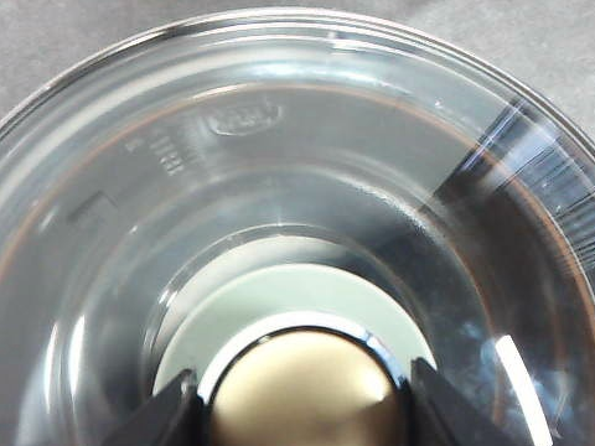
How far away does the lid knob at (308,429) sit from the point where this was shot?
0.103 meters.

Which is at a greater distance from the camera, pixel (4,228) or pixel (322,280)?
Pixel (4,228).

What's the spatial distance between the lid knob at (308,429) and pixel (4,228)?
0.130 meters.

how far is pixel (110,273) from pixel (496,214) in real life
0.150 meters.

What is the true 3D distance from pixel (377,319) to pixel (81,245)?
0.128 meters.

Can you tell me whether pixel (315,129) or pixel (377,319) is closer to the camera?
Pixel (377,319).

